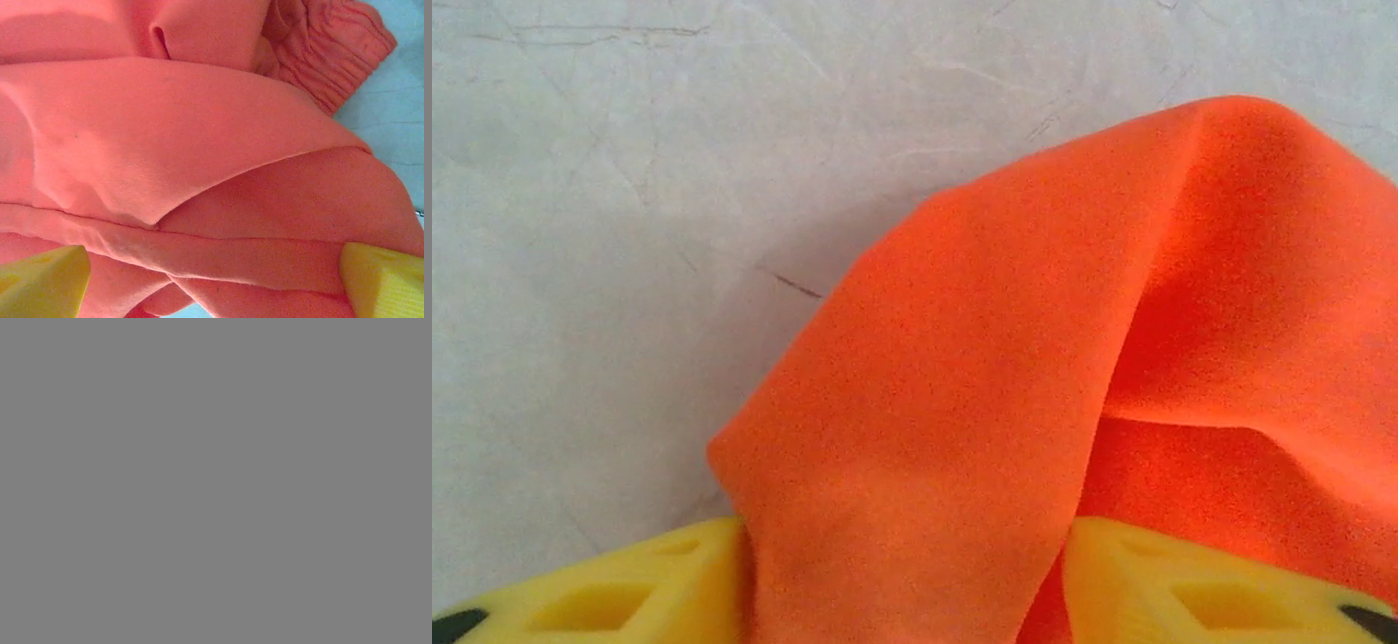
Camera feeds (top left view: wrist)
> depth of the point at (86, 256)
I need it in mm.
93 mm
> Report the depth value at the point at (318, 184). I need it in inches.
3.5 in
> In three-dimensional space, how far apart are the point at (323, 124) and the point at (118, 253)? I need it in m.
0.088 m
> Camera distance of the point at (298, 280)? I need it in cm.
8.6 cm
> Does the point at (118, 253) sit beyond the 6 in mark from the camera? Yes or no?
No
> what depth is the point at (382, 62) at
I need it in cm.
12.2 cm
